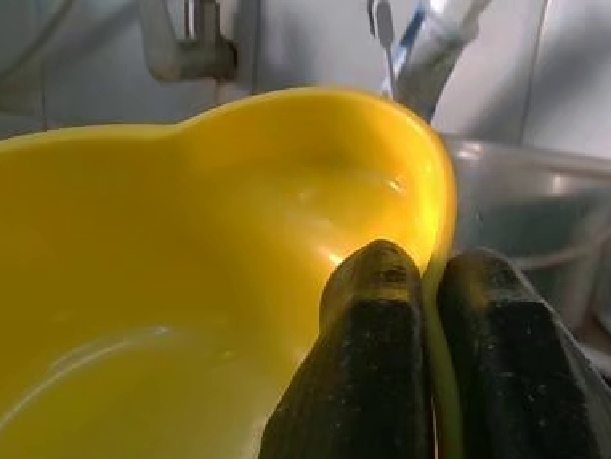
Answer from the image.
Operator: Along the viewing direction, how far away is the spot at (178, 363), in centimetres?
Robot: Around 14.8 cm
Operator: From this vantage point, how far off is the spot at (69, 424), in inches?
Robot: Around 5.5 in
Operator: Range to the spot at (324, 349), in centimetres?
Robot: Around 6.8 cm
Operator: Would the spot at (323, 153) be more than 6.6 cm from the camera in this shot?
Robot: Yes
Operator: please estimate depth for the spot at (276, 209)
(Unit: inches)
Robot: Around 5.6 in
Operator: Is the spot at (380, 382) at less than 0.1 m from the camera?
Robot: Yes
